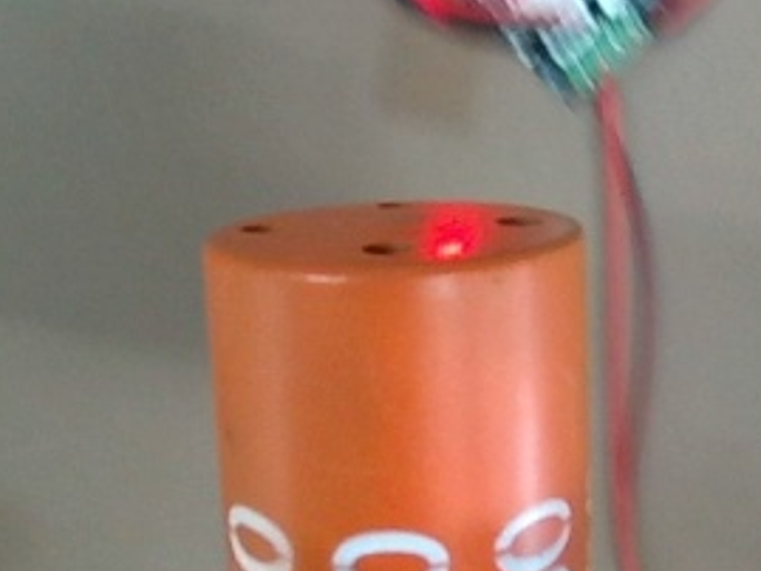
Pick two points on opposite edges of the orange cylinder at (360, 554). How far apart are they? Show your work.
Real span ≈ 4.2 cm
Opposite edges: (230, 554), (587, 554)
Apparent span = 587 − 230 = 357 px
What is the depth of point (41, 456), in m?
0.294
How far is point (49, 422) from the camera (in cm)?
29.1
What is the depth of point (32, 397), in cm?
28.9
